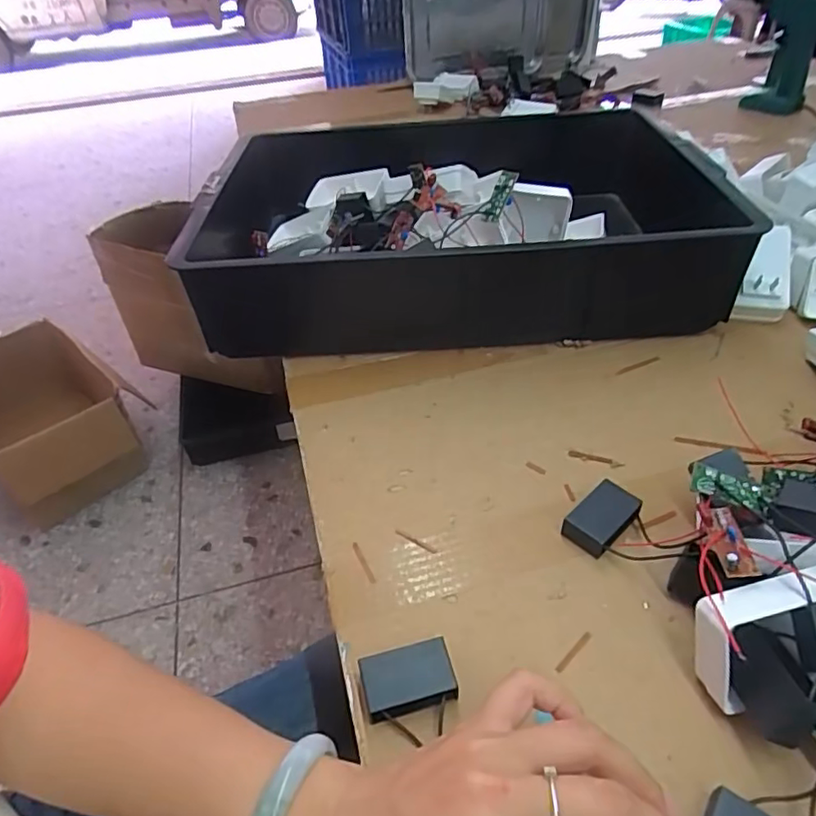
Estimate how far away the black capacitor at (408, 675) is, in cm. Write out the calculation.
Edge pixels: (362, 692), (452, 666)
True size ≈ 5.0 cm
Size in the image = sqrt((452 - 362)^2 + (692 - 666)^2) = 94 px
Focal length ≈ 580 px
Distance = focal length * true size / size in the image = 580 * 5.0 / 94 = 30.9 cm
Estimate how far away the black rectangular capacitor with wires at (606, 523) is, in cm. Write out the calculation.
Edge pixels: (625, 490), (575, 544)
True size ≈ 4.9 cm
Size in the image = sqrt((625 - 575)^2 + (544 - 490)^2) = 74 px
Distance = focal length * true size / size in the image = 580 * 4.9 / 74 = 38.4 cm
